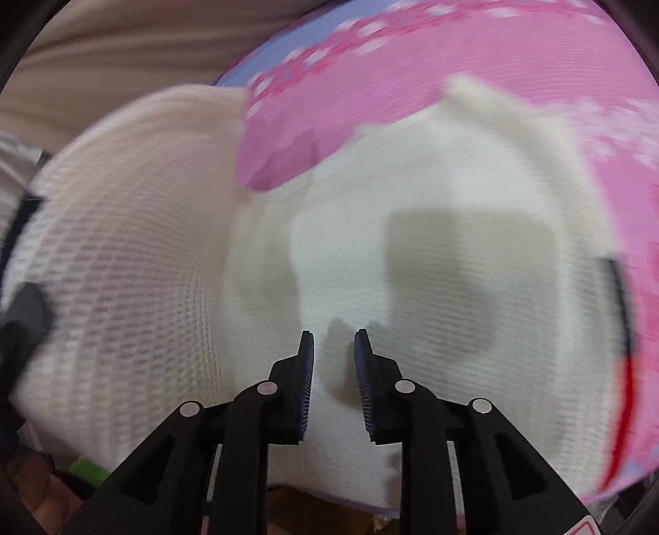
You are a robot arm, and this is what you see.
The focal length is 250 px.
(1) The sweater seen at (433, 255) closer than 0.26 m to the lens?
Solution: yes
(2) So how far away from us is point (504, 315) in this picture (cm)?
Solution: 10.1 cm
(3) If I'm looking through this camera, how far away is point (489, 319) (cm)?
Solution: 10.4 cm
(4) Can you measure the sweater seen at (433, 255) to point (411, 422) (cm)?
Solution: 8.6 cm
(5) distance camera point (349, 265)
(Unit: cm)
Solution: 14.6 cm
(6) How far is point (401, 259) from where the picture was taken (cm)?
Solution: 13.1 cm
